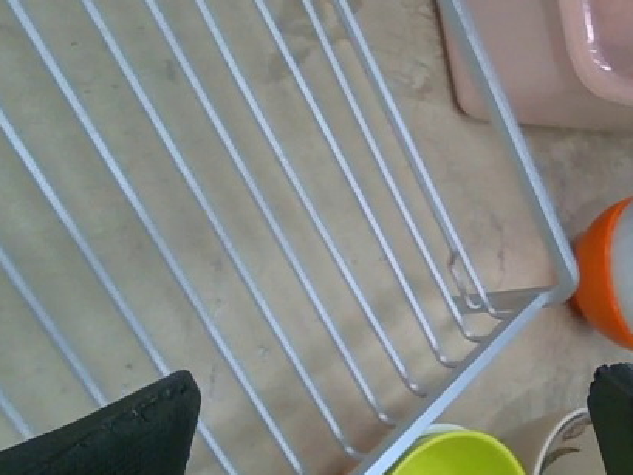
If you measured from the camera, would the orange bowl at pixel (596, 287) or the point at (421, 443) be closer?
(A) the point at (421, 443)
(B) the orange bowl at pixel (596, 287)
A
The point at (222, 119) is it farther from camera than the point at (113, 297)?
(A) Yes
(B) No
A
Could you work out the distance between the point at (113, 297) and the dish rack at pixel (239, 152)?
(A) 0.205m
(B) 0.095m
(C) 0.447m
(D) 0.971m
B
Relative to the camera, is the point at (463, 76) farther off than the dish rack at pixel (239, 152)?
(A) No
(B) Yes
B
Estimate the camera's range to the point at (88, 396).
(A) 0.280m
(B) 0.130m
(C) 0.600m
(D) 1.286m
A
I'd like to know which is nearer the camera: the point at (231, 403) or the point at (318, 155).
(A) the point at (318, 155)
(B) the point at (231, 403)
B
